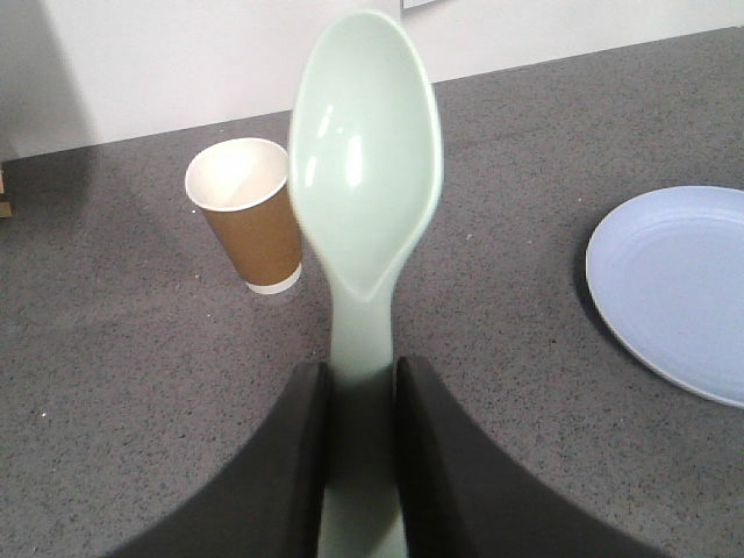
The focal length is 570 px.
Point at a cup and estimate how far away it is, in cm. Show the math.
Pixel: (236, 179)
Endpoints: (231, 139), (255, 291)
Span in pixels = sqrt((255 - 231)**2 + (291 - 139)**2) = 154 px
Actual span ~ 14.1 cm
Depth = focal length * actual span / span in pixels = 570 * 14.1 / 154 = 52.2 cm
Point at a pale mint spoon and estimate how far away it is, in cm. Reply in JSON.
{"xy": [365, 136], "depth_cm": 15.9}
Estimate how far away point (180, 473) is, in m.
0.438
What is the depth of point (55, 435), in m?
0.470
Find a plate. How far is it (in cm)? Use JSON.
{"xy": [665, 255], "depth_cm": 51.0}
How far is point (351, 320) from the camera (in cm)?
12.1
